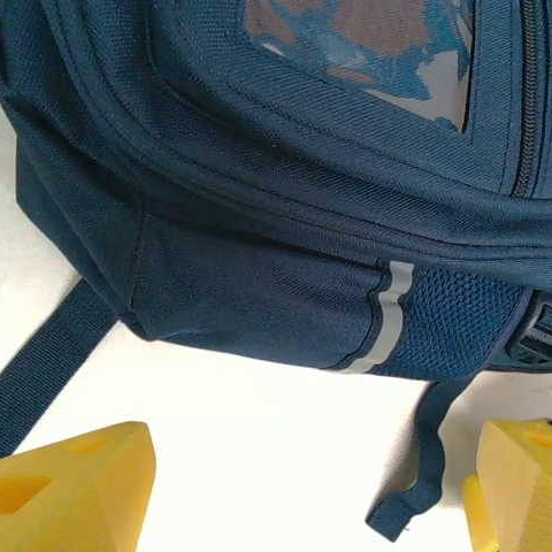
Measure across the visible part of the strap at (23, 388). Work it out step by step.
Actual size ≈ 2.3 cm
Opposite edges: (3, 371), (46, 408)
Apparent size = √((46 - 3)² + (408 - 371)²) = 57 px
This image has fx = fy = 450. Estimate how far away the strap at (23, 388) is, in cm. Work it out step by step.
Distance from the camera = focal length × actual size / apparent size = 450 × 2.3 / 57 = 18.2 cm
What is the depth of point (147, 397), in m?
0.21
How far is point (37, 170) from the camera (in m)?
0.13
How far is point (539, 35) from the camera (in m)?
0.17
